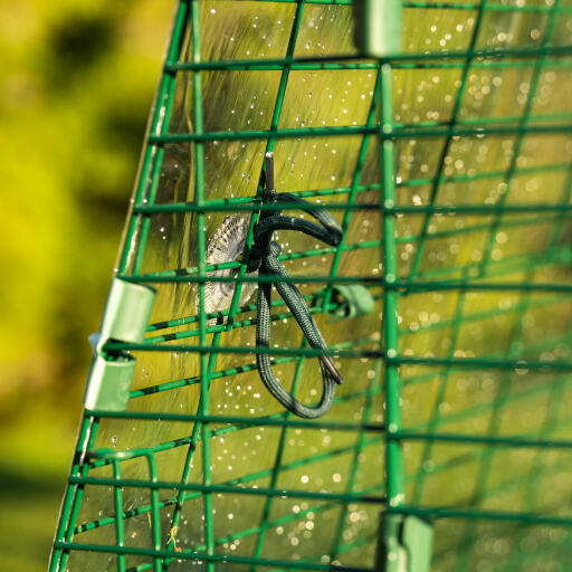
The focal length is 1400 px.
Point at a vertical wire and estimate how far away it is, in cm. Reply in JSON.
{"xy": [389, 298], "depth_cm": 50.6}
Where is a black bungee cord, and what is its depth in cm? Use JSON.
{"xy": [289, 292], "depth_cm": 59.6}
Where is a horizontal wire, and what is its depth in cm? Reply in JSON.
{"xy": [227, 488], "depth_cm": 52.5}
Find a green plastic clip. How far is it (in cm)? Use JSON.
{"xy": [117, 330], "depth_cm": 54.5}
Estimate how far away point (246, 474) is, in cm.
71.1
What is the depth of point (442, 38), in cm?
79.3
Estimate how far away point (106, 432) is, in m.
0.57
